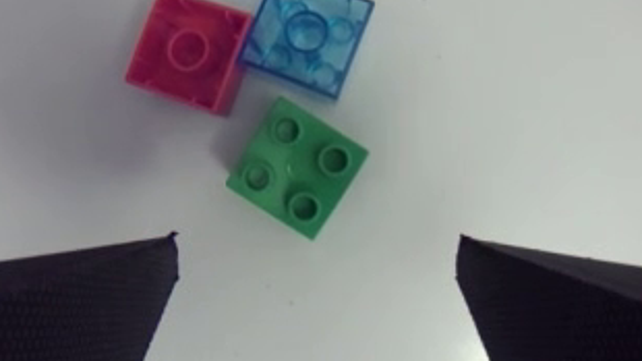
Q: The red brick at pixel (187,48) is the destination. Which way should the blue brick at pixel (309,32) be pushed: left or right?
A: left
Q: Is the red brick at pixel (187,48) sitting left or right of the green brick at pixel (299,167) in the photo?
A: left
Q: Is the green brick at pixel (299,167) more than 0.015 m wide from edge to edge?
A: yes
